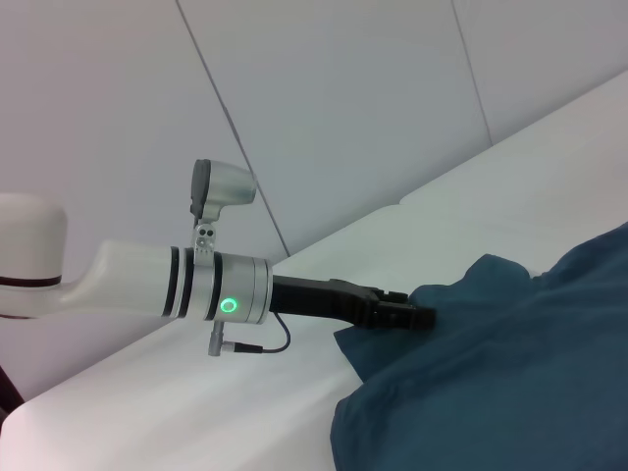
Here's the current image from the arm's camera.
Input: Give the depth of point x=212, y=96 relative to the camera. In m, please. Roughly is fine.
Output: 0.81 metres.
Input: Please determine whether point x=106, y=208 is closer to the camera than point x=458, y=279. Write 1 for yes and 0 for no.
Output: 0
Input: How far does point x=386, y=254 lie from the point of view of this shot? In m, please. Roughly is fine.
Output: Approximately 0.76 metres.
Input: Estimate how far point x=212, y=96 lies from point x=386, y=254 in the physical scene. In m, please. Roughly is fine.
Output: 0.32 metres or so.
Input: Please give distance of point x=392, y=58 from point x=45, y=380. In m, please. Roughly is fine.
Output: Around 0.67 metres.
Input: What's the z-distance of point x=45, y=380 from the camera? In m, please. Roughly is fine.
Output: Around 0.81 metres.
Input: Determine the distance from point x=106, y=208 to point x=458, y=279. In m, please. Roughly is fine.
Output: That's roughly 0.46 metres.
